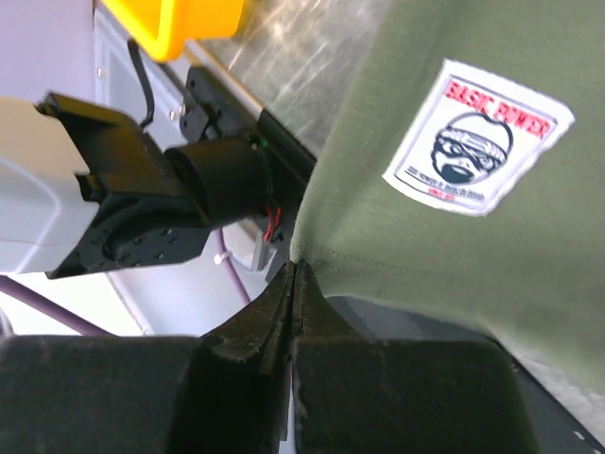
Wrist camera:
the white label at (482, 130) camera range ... 164 millimetres
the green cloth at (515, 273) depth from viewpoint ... 180 millimetres
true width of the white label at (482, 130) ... 54 millimetres
